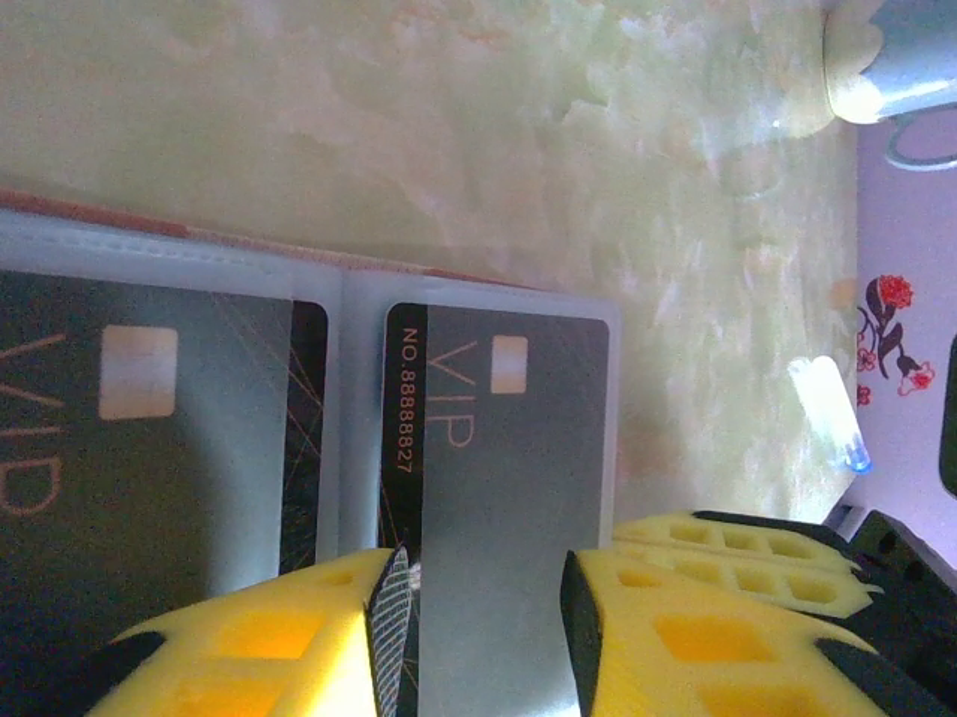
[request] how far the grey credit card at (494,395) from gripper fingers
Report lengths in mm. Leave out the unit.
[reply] 28
